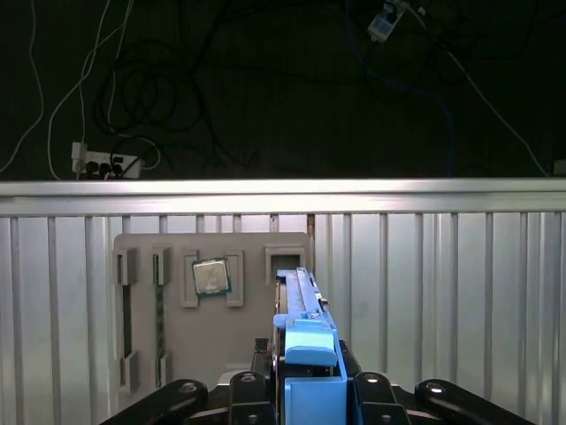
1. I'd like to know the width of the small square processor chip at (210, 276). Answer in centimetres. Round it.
4 centimetres
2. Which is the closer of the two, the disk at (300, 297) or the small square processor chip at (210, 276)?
the disk
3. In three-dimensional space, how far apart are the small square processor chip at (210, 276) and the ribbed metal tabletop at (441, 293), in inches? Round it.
10 inches
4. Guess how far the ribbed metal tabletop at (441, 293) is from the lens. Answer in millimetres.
389 millimetres
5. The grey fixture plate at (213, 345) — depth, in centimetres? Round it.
37 centimetres
